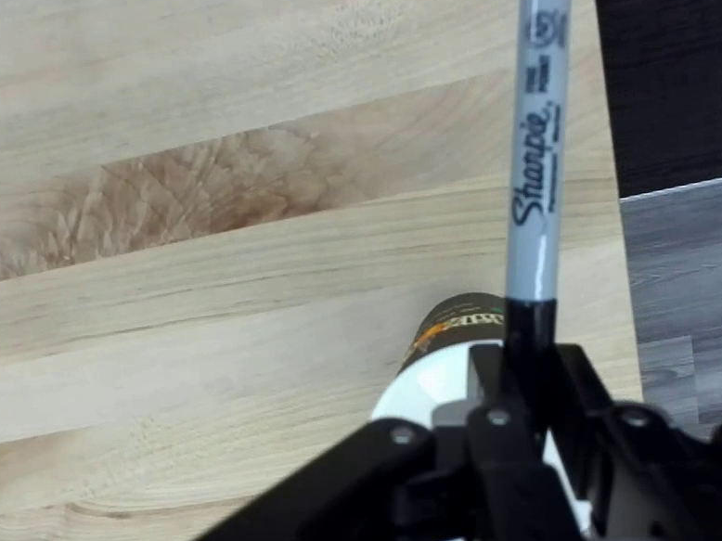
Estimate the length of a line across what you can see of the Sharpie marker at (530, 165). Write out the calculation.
Actual size ≈ 1.1 cm
Edges: (512, 165), (561, 167)
Size in pixels = √((561 − 512)² + (167 − 165)²) = 49 px
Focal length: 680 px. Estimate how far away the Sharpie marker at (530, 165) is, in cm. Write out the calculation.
Depth = focal length × actual size ÷ size in pixels = 680 × 1.1 ÷ 49 = 15.3 cm
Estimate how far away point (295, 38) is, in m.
0.30
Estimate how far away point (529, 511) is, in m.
0.09
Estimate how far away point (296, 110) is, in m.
0.30
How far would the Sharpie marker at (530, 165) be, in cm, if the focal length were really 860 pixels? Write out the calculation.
Depth = focal length × actual size ÷ size in pixels = 860 × 1.1 ÷ 49 = 19.3 cm
